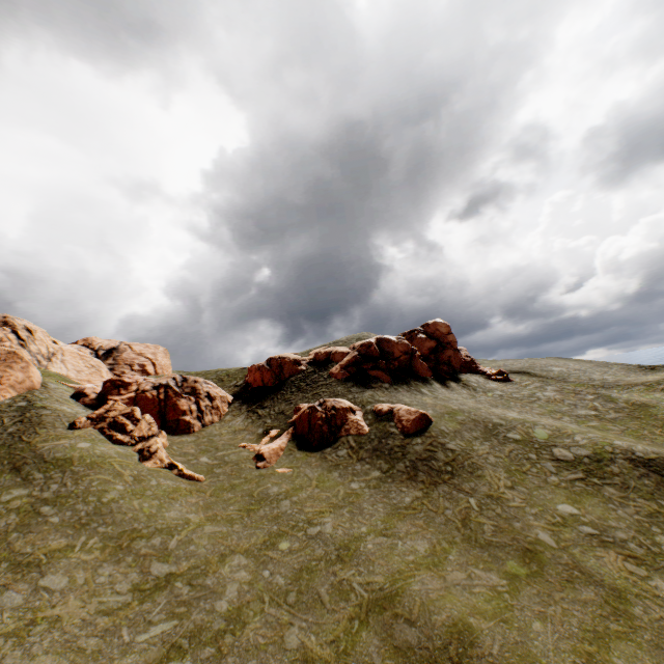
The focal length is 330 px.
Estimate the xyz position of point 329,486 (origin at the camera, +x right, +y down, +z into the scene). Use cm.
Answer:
(-18, 1054, 2272)

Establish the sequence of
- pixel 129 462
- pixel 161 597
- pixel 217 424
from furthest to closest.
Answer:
pixel 217 424 > pixel 129 462 > pixel 161 597

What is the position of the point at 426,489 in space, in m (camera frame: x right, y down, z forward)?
(6.10, 10.10, 21.34)

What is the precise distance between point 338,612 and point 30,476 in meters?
18.5

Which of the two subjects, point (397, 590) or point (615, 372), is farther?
point (615, 372)

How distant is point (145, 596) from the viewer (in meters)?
14.1

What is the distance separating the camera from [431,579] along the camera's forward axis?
48.9 feet

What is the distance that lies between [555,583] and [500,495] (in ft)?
19.0

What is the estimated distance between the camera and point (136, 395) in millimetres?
32500

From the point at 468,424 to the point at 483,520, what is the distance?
9946 millimetres

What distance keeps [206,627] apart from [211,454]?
1549 centimetres

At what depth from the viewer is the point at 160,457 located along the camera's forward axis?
24156 mm

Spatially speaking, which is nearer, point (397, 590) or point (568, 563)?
point (397, 590)

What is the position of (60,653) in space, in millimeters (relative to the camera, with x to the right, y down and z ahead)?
(-9321, 11032, 11406)

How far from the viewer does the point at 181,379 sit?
36.1m

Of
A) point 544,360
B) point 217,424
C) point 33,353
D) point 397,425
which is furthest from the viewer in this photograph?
point 544,360

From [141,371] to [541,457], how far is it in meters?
62.8

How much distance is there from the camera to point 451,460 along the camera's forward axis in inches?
924

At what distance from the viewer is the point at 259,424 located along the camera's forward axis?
33281mm

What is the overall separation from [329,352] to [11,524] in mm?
30104

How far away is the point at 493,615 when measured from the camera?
43.0ft

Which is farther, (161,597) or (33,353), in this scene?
(33,353)

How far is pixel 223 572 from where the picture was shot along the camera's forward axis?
1559 centimetres
